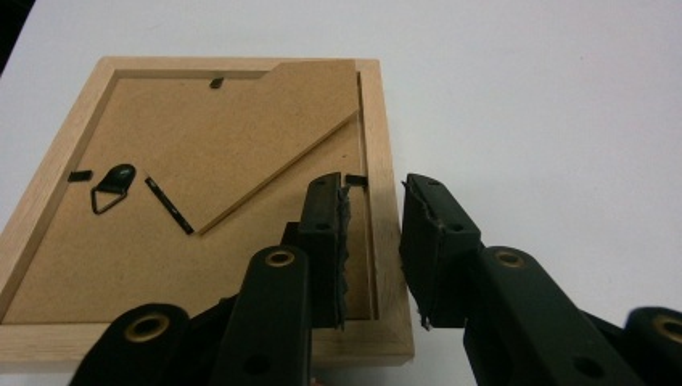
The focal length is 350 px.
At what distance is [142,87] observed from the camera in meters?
0.15

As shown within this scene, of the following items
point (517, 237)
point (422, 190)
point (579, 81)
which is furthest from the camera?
point (579, 81)

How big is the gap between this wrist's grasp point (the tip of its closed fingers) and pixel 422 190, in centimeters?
2.7

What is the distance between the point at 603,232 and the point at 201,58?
189 mm

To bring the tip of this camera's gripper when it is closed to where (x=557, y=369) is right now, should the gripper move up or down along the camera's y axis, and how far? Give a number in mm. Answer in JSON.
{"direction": "down", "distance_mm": 17}

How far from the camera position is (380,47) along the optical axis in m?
0.20

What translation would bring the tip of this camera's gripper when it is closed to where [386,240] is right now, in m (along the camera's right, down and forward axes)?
(0.004, 0.008, -0.003)

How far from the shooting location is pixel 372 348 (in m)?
0.09

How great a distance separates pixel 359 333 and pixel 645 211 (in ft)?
0.47

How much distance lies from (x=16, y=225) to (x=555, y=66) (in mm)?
259

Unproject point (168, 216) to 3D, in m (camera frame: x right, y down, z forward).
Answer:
(-0.057, 0.008, 0.116)

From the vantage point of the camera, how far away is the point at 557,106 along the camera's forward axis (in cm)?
18.3

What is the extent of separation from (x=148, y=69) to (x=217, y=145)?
5.7 cm

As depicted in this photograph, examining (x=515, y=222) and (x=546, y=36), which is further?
(x=546, y=36)

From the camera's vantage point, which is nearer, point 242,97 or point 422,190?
point 422,190

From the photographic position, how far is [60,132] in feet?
0.42

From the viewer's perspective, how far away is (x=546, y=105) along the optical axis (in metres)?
0.18

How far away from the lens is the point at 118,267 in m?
0.11

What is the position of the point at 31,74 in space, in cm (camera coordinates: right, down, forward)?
(-15.8, -6.0, 17.8)

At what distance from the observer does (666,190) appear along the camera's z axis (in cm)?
15.6

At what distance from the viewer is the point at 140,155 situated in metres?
0.13

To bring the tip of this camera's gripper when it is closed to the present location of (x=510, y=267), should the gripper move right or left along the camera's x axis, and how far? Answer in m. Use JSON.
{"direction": "right", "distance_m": 0.022}

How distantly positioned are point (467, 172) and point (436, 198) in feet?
0.26

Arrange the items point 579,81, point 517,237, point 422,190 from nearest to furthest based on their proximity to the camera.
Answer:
point 422,190
point 517,237
point 579,81

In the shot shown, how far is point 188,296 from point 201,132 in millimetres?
61

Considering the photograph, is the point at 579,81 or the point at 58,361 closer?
the point at 58,361

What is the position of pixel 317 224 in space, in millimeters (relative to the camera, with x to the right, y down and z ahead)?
(-5, 7, 73)
